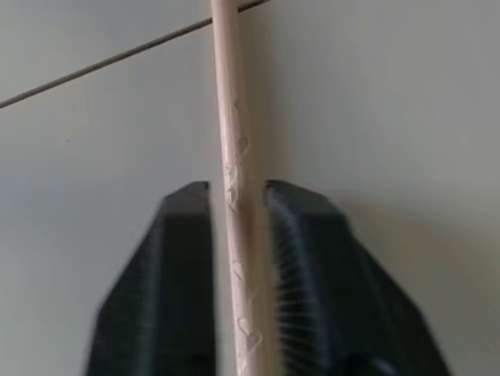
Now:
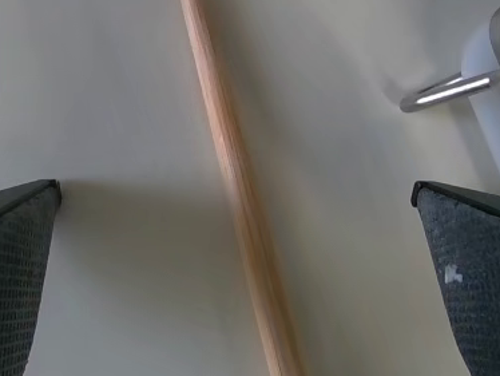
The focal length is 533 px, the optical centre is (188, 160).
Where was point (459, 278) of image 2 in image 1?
on the gripper
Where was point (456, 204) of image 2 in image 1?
on the gripper
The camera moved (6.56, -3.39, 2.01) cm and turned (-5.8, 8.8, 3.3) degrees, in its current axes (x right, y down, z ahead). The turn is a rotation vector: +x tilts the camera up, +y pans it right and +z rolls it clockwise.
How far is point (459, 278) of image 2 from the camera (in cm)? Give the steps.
Match in image 1: it moves with the camera, so can't triangulate
Depth by eye ~ 8.7 cm
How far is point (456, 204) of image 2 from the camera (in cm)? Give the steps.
Match in image 1: it moves with the camera, so can't triangulate
Depth by eye ~ 8.8 cm
